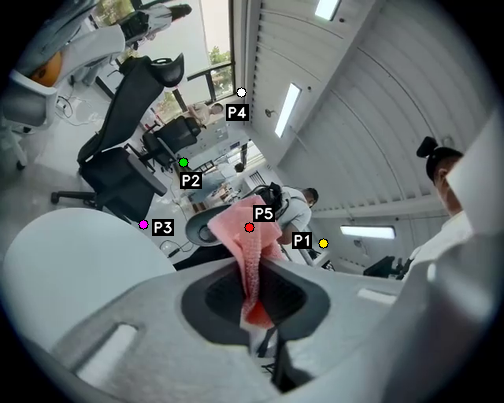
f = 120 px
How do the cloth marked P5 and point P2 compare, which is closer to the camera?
Comparing the cloth marked P5 and point P2, the smaller distance from the camera belongs to the cloth marked P5.
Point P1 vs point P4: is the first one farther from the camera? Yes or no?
Yes
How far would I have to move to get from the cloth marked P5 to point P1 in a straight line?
In the real scene, the cloth marked P5 and point P1 are separated by 450 centimeters, point to point.
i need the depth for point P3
Point P3 sits 109 centimeters from the camera.
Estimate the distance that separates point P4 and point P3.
Going straight from point P4 to point P3 covers 353 centimeters.
